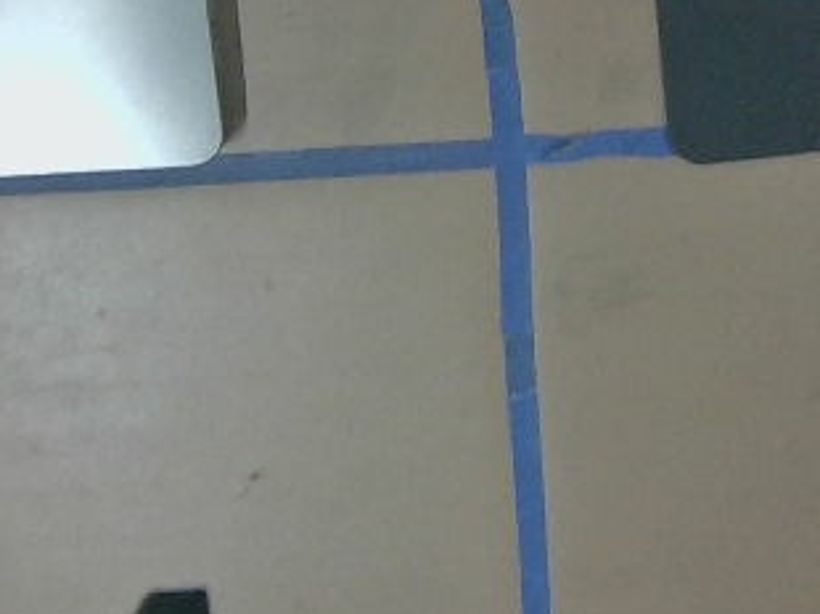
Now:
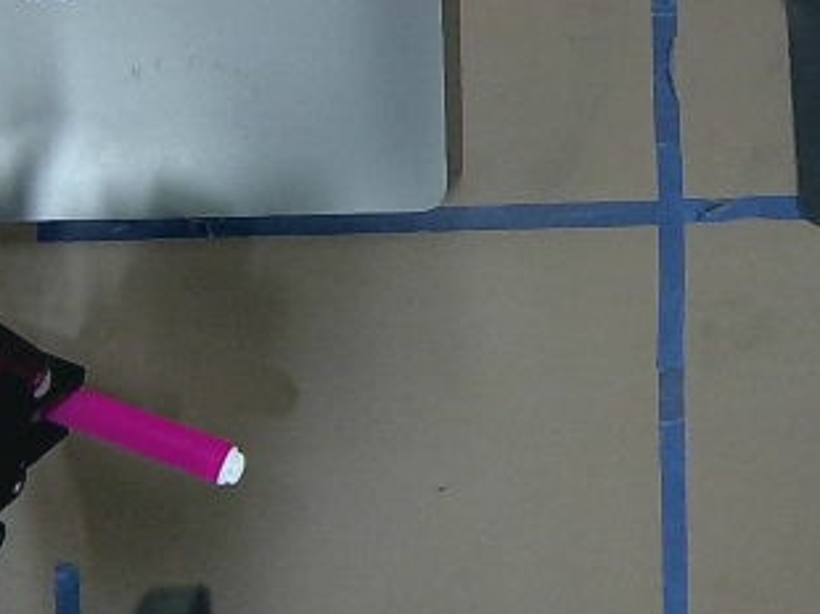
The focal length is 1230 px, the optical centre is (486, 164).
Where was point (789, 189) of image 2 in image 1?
[656, 119]
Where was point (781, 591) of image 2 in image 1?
[657, 577]
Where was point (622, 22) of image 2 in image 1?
out of view
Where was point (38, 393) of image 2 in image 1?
moved
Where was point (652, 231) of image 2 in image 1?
[486, 175]
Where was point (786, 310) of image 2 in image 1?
[655, 265]
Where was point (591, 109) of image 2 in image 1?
[402, 30]
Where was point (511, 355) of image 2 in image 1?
[325, 327]
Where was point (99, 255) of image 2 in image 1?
out of view
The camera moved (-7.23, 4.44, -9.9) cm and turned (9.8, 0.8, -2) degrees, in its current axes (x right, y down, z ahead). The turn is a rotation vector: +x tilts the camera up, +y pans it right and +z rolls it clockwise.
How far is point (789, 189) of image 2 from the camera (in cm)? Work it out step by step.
In image 1: (656, 119)
Lens distortion: small
Without the rotation = (656, 119) rotated by (-9.8, -0.8, 2) degrees = (638, 336)
Disparity in x = 638 − 789 = -151 px
Pixels from centre = 638 − 486 = 152 px
Depth = (focal length × move right − pixels from centre × move ahead) / disparity = (1230 × (-7.23) − 152 × (-9.9)) / (-151) = (-8892.9 − (-1504.8)) / (-151) = -7388.1 / (-151) = 48.9 cm
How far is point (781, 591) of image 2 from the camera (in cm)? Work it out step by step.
In image 1: (657, 577)
Lens distortion: small
Without the rotation = (657, 577) rotated by (-9.8, -0.8, 2) degrees = (633, 833)
Disparity in y = 833 − 591 = 242 px
Pixels from centre = 833 − 164 = 669 px
Depth = (focal length × move down − pixels from centre × move ahead) / disparity = (1230 × 4.44 − 669 × (-9.9)) / 242 = (5461.2 − (-6623.1)) / 242 = 12084.3 / 242 = 49.9 cm
